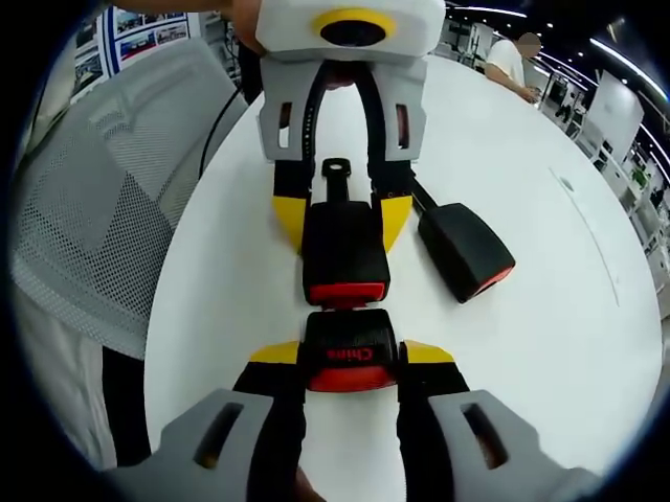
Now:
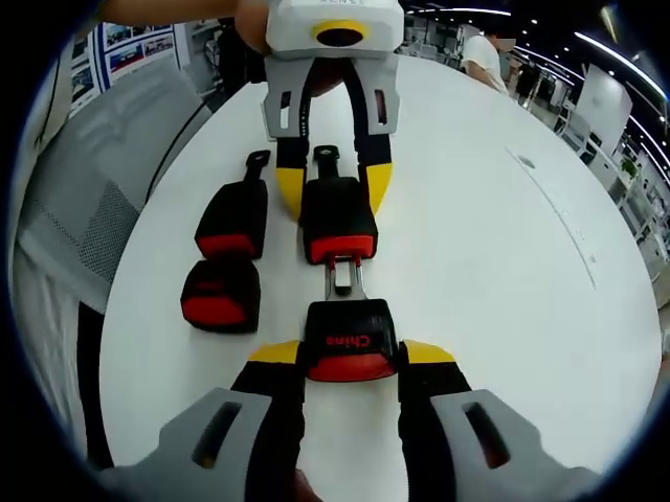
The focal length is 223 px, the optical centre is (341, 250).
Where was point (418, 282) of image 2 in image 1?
[515, 323]
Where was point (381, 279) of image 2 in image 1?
[491, 323]
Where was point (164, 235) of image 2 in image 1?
[224, 262]
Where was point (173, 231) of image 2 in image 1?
[236, 257]
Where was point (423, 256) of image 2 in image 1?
[516, 297]
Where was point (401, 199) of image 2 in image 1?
hidden
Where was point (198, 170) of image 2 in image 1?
[253, 174]
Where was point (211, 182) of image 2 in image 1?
hidden
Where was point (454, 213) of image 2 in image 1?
[531, 250]
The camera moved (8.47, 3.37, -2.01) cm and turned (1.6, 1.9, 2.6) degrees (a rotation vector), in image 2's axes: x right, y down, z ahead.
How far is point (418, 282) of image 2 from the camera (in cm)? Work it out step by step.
Match in image 1: (515, 323)
Lens distortion: too large to triangulate
Depth by eye ≈ 15.9 cm
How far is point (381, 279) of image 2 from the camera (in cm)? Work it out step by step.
Match in image 1: (491, 323)
Lens distortion: too large to triangulate
Depth by eye ≈ 15.9 cm
